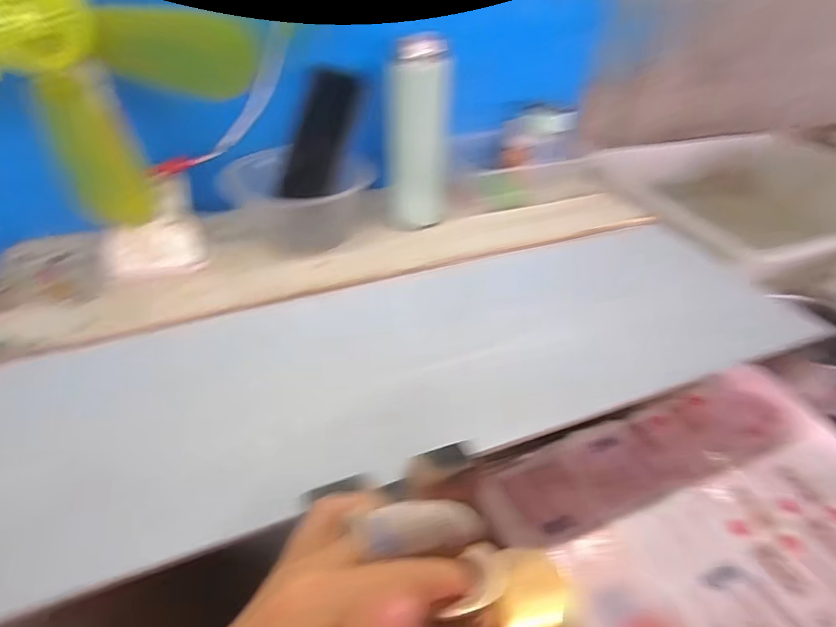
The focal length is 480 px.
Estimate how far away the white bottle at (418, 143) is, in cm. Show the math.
Endpoints: (418, 33), (418, 228)
Actual size ≈ 24.0 cm
Size in the image = 228 - 33 = 195 px
Depth = focal length × actual size / size in the image = 480 × 24.0 / 195 = 59.1 cm
